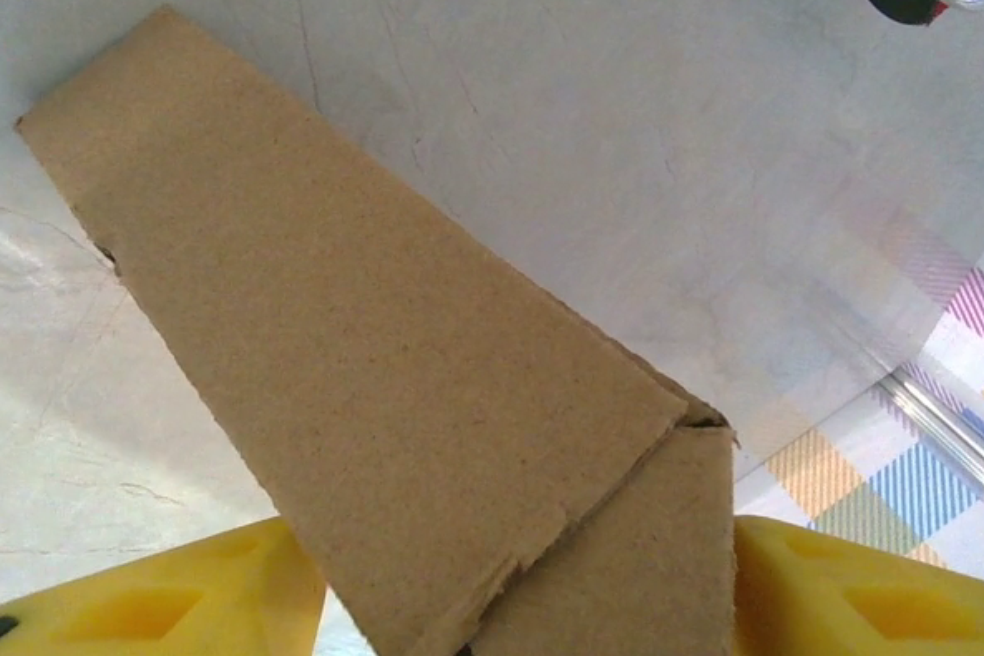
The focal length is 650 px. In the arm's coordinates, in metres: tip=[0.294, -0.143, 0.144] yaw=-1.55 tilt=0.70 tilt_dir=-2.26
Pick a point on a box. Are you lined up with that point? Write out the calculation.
Box: at (503, 490)
Spot straight below the gripper: (239, 112)
Gap right in the picture: about -0.002 m
Gap up in the picture: about 0.027 m (as if seen from straight overhead; perspective puts the point's pixel below the landing spot)
Picture right, in the arm's axes = (cos(yaw), sin(yaw)) = (cos(-1.55), sin(-1.55)) = (0.021, -1.000)
Picture up, in the arm's axes = (-sin(yaw), cos(yaw)) = (1.000, 0.021)
Move = gap right * picture right + gap up * picture up = -0.002 * (0.021, -1.000) + 0.027 * (1.000, 0.021) = (0.027, 0.003) m
Goal = tip + move = (0.294, -0.143) + (0.027, 0.003) = (0.321, -0.140) m
Distance to move = sqrt(0.027^2 + 0.003^2) = 0.027 m
Lined up (within 0.02 m)? 0.027 >= 0.02, so no
